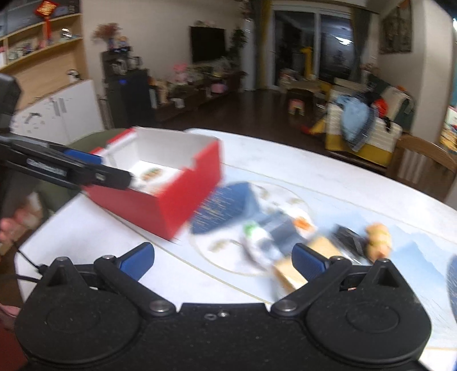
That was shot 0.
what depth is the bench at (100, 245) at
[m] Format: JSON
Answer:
{"estimate_m": 0.35}
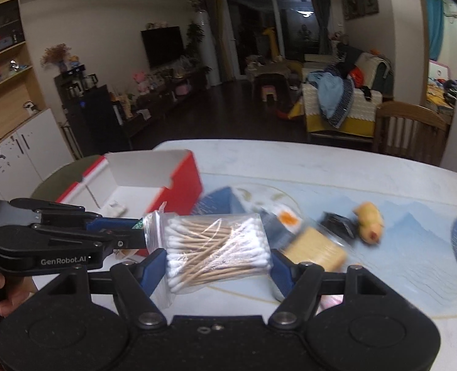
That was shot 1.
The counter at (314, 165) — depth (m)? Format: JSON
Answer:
{"estimate_m": 0.54}
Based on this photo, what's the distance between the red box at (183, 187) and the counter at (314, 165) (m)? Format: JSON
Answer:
{"estimate_m": 0.32}
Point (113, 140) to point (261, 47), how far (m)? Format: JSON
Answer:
{"estimate_m": 3.51}
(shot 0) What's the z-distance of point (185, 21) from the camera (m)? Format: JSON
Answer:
{"estimate_m": 2.40}
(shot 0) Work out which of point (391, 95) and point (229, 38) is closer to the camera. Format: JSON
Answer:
{"estimate": "point (391, 95)"}
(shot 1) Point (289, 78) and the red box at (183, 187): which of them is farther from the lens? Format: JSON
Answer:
{"estimate": "point (289, 78)"}
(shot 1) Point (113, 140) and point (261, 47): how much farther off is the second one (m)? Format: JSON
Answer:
{"estimate_m": 1.78}
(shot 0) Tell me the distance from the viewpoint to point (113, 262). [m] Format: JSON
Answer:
{"estimate_m": 0.09}
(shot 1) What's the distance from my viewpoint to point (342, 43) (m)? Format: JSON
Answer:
{"estimate_m": 3.10}
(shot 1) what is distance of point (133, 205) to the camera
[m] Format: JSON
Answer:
{"estimate_m": 0.52}
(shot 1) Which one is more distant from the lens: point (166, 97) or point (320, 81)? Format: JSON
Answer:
{"estimate": "point (166, 97)"}
